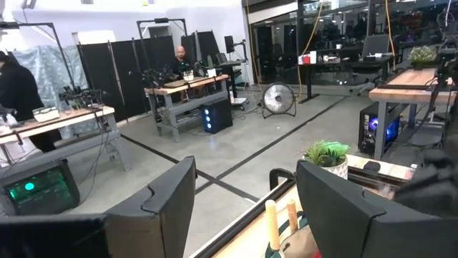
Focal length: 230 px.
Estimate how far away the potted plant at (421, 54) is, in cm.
242.7
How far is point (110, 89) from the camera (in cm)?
456.0
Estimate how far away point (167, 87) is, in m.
3.475
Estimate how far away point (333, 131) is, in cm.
330.1
